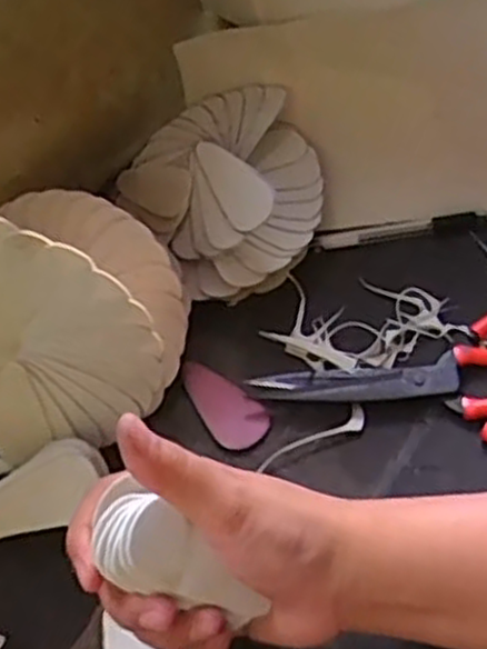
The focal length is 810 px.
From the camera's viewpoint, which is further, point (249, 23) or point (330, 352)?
point (249, 23)

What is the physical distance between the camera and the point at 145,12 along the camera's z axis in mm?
539

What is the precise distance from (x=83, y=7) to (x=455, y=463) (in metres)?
0.355

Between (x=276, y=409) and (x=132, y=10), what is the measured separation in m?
0.286

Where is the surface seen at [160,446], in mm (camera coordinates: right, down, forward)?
(-29, 43, 297)

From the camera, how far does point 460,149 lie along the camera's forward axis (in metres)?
0.505

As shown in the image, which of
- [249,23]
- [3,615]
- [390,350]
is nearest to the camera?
[3,615]

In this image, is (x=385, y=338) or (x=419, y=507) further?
(x=385, y=338)

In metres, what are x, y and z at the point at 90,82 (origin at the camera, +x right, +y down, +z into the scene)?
(-0.102, -0.161, 0.532)

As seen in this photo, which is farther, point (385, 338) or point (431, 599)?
point (385, 338)

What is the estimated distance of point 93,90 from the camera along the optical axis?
1.760 feet

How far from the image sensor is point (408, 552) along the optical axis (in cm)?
32.7

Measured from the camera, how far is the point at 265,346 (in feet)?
1.570

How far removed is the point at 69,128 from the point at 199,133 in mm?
86

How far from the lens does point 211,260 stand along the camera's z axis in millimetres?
489

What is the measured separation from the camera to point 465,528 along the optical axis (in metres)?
0.332

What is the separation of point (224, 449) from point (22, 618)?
4.85 inches

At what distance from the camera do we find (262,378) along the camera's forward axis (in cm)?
46.2

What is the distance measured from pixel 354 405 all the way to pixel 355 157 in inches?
7.14

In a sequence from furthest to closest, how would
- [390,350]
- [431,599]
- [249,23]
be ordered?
[249,23]
[390,350]
[431,599]

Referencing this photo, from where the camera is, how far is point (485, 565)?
32.5 cm

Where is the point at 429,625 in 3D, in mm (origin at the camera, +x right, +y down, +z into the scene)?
(74, 119, 333)

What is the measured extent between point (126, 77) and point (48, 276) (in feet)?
0.703
